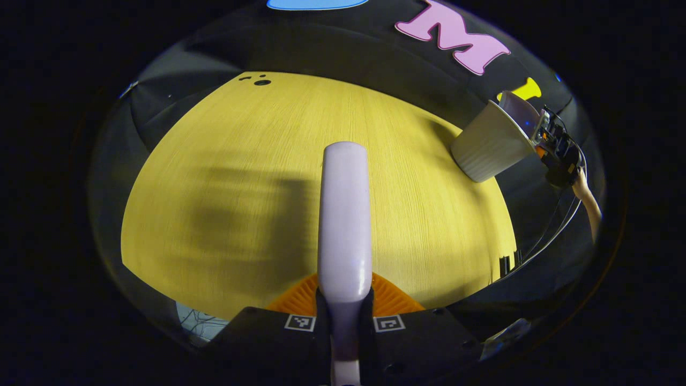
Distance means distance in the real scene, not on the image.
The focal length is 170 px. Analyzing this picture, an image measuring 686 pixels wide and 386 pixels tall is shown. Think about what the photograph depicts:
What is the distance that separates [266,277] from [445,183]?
383mm

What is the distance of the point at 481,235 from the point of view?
0.953 ft

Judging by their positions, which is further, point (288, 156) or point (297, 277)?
point (288, 156)

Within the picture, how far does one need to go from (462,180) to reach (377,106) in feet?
1.073

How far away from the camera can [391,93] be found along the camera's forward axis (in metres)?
0.493

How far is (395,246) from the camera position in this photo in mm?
231

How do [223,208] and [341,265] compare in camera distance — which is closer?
[341,265]

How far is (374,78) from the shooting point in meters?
0.442

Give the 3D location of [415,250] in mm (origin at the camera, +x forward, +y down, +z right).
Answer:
(234, 94, 111)

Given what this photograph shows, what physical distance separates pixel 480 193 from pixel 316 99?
52.6 centimetres

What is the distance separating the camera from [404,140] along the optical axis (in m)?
0.365

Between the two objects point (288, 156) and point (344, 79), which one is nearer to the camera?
point (288, 156)

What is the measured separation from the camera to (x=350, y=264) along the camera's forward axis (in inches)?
4.08

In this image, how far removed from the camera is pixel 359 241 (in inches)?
4.34

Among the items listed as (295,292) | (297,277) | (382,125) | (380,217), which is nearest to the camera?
(295,292)

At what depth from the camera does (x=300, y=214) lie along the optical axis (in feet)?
0.743

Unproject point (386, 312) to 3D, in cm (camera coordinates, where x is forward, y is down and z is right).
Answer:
(7.7, 7.9, 2.6)

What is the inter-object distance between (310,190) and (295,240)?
0.282 ft

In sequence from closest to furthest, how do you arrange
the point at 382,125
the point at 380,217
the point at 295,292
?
the point at 295,292 → the point at 380,217 → the point at 382,125

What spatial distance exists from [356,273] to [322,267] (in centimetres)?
2.3

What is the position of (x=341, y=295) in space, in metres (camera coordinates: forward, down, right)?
(0.095, 0.074, -0.001)

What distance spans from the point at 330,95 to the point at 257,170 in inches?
13.15

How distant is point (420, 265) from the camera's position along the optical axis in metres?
0.223
